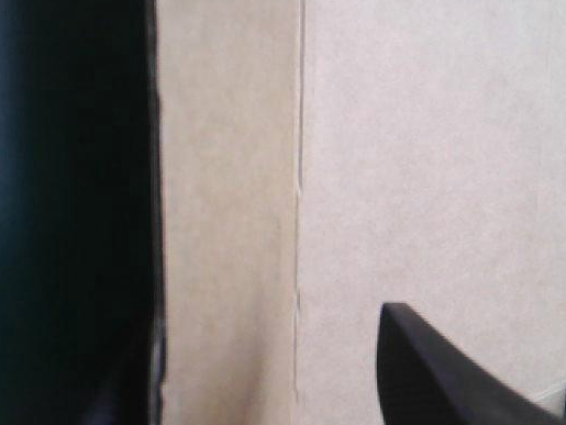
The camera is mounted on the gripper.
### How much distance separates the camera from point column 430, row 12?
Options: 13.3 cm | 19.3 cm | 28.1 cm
19.3 cm

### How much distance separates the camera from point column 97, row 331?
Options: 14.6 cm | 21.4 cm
14.6 cm

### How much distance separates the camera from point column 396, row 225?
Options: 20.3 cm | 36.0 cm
20.3 cm

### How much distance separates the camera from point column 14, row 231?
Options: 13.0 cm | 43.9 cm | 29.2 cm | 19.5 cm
13.0 cm

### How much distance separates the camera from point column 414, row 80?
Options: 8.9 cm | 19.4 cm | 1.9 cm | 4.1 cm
19.4 cm

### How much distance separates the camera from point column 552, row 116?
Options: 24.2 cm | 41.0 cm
24.2 cm

